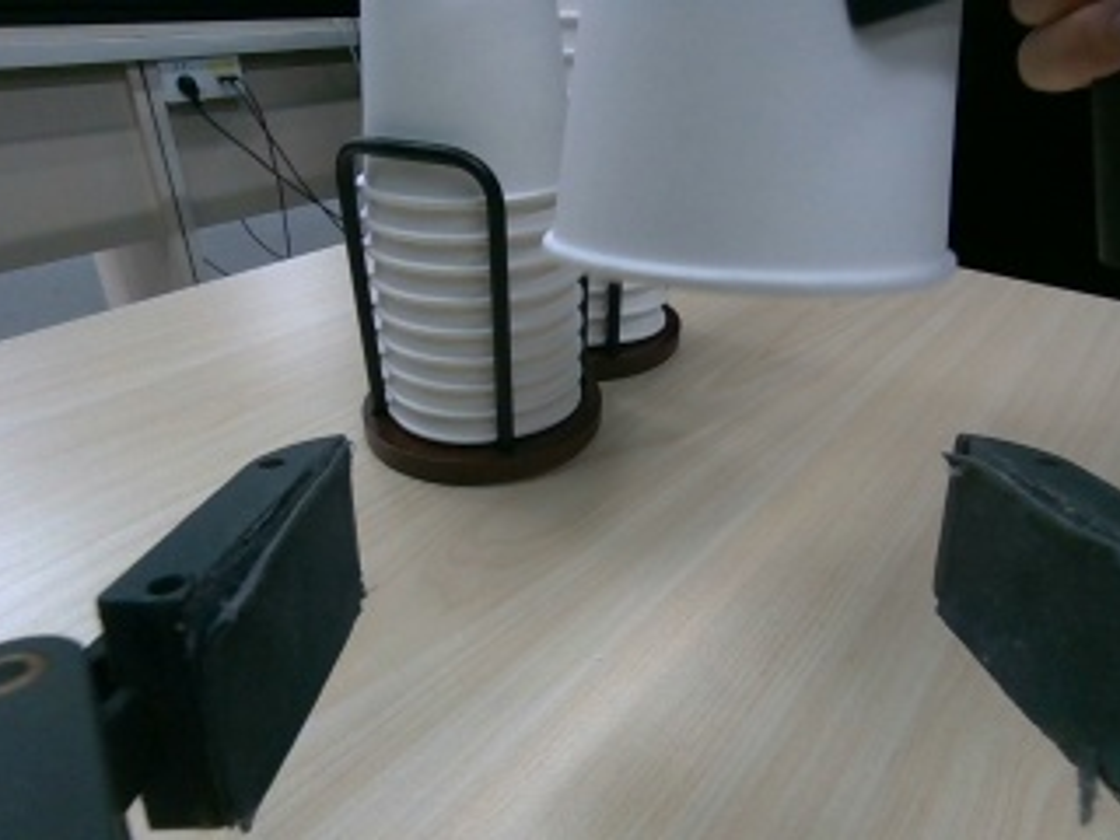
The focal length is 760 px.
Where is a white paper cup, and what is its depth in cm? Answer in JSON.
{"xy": [754, 166], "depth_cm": 13.4}
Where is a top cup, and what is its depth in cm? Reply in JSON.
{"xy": [460, 61], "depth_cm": 23.9}
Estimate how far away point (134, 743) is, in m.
0.063
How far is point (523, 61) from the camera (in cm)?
24.5
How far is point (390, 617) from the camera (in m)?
0.238
